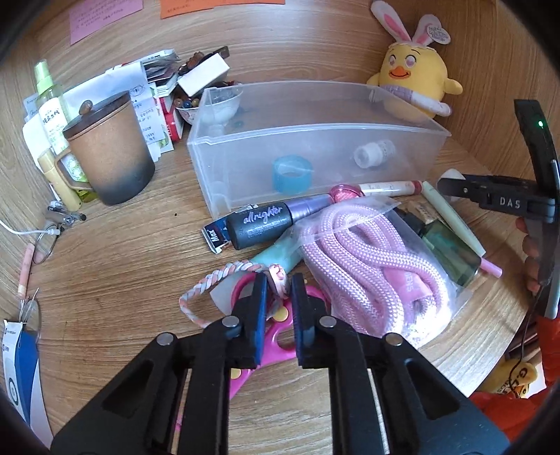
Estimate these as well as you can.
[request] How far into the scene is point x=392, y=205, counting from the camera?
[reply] 14.9 cm
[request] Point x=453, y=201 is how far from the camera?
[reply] 19.9 cm
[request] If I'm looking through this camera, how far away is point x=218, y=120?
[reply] 26.4 cm
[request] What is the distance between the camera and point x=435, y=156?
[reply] 19.0 cm
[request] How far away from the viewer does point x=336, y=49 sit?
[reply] 30.6 cm
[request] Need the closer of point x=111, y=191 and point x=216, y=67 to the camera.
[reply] point x=111, y=191
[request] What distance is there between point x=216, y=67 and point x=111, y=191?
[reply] 21.6 cm
